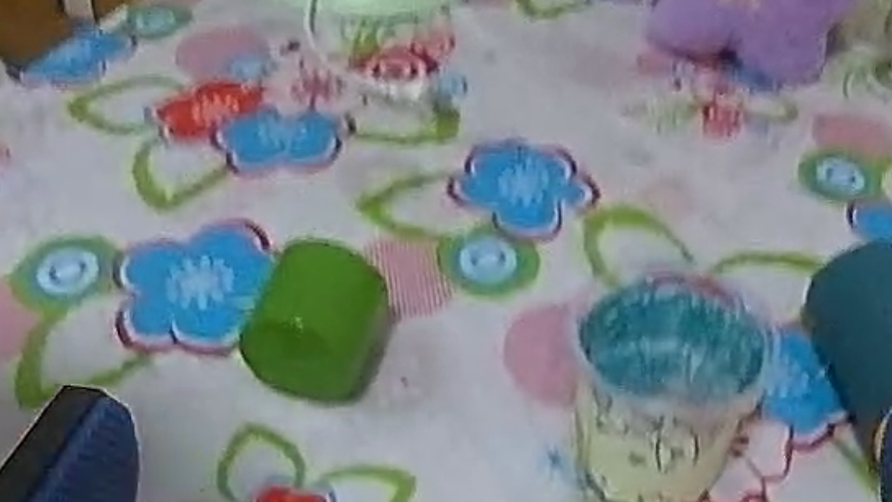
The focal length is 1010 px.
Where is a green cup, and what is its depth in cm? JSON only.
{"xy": [318, 320], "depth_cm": 37.9}
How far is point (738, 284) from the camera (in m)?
0.485
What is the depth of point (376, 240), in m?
0.491
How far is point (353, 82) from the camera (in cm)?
61.3
